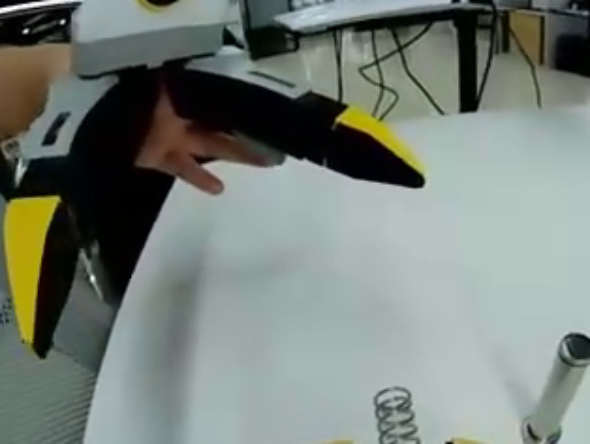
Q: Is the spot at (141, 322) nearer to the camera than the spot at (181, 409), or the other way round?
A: The spot at (181, 409).
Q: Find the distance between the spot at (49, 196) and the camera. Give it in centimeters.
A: 11.3cm.
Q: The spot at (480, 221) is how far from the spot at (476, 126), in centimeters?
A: 20.4cm.
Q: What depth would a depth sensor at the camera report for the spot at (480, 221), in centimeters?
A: 24.9cm.
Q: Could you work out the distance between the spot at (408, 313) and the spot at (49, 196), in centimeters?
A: 17.0cm.
